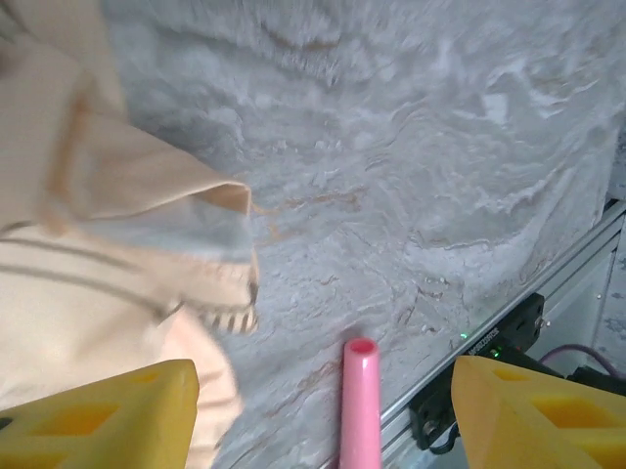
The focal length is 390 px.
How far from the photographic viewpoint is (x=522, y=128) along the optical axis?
291mm

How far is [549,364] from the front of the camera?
1.701 feet

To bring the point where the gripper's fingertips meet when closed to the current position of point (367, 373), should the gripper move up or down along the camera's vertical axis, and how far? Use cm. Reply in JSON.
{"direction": "down", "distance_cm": 5.3}

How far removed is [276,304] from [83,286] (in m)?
0.099

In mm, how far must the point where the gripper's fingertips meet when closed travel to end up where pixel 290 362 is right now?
140

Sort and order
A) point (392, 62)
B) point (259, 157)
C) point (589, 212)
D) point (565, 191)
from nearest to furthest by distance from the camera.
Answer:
point (259, 157) → point (392, 62) → point (565, 191) → point (589, 212)

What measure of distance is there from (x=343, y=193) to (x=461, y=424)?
0.453 feet

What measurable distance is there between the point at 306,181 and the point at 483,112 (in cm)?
14.5

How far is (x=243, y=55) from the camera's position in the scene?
153 mm

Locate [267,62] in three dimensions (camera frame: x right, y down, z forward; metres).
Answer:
(-0.021, -0.072, 0.160)

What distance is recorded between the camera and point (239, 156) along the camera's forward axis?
0.543ft

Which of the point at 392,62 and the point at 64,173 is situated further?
the point at 392,62

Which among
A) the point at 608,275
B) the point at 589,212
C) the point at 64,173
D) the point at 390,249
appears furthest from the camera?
the point at 608,275

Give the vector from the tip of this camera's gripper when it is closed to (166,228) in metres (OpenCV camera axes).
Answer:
(-0.049, -0.037, 0.027)

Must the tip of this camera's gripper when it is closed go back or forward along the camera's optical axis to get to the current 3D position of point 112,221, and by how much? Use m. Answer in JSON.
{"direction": "forward", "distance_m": 0.025}

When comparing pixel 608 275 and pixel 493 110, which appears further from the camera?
pixel 608 275

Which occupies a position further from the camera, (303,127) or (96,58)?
(303,127)

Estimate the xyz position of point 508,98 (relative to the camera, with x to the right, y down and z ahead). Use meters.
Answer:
(0.134, -0.096, 0.267)

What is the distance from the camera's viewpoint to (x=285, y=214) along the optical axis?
0.624 feet

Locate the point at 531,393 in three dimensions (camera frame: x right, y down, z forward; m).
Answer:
(0.040, 0.029, 0.070)

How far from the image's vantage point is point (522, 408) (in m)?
0.065

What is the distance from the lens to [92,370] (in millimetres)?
137

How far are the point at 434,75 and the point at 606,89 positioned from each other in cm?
24.6

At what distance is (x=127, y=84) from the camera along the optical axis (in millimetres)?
133

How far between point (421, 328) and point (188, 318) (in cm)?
19.7

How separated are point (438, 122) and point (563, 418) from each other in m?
0.194

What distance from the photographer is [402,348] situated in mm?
293
